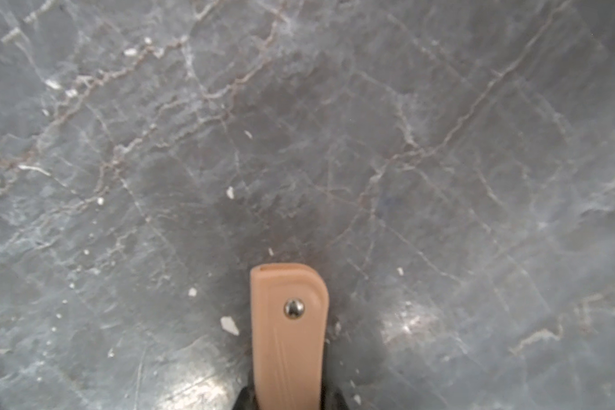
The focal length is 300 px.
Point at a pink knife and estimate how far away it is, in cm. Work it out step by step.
Pixel: (288, 332)
Edges: (254, 380), (321, 380)
Apparent size = 321 - 254 = 67 px
Real size ≈ 1.9 cm
Distance from the camera = focal length * real size / apparent size = 300 * 1.9 / 67 = 8.5 cm
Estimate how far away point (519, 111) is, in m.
0.081
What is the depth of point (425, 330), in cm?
9.2
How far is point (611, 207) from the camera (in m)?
0.085
